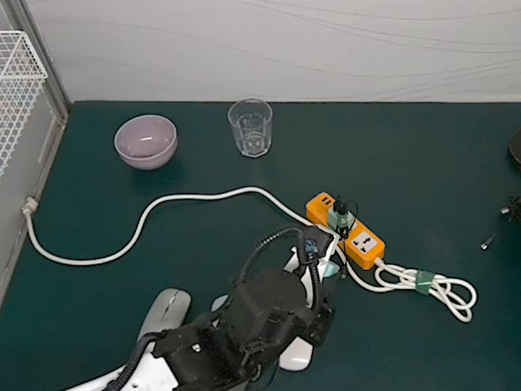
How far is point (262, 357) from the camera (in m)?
0.610
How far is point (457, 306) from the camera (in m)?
0.937
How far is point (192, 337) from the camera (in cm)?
59.1
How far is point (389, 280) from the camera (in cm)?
97.0
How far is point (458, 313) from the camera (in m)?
0.912
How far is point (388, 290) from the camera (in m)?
0.964
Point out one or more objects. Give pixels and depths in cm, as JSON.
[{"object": "short black usb cable", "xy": [487, 246], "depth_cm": 101.8}, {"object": "pink bowl", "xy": [145, 142], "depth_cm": 113.0}, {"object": "clear glass cup", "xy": [250, 119], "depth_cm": 115.9}]
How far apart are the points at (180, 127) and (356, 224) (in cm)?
39.1
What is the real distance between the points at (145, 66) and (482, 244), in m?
0.752
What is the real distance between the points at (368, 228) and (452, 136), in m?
0.287
